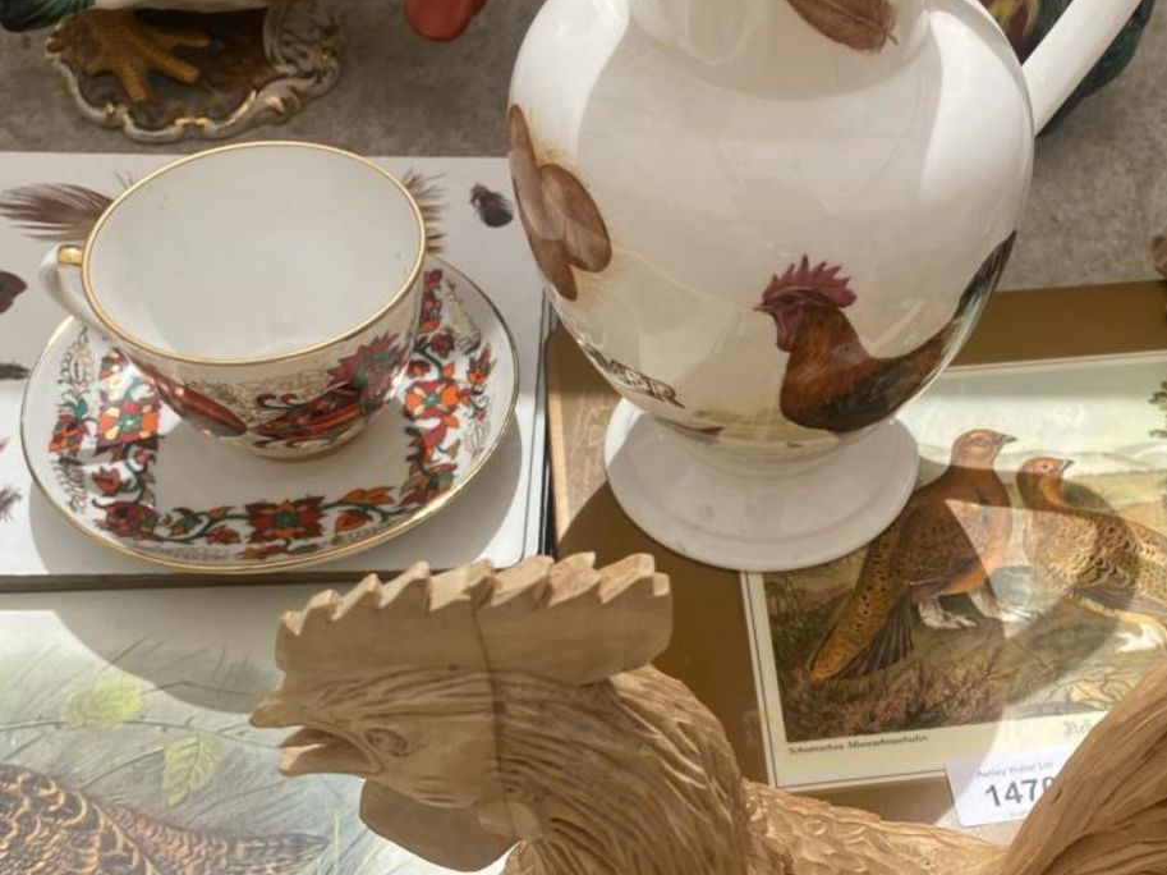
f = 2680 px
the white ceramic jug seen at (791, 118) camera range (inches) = 26.9
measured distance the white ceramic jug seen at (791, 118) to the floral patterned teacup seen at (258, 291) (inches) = 8.2
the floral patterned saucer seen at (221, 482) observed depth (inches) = 30.7
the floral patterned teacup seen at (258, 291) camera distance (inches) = 31.7
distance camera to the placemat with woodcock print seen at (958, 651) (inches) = 31.4
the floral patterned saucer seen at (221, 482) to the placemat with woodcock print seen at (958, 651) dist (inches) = 8.7
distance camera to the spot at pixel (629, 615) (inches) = 20.1
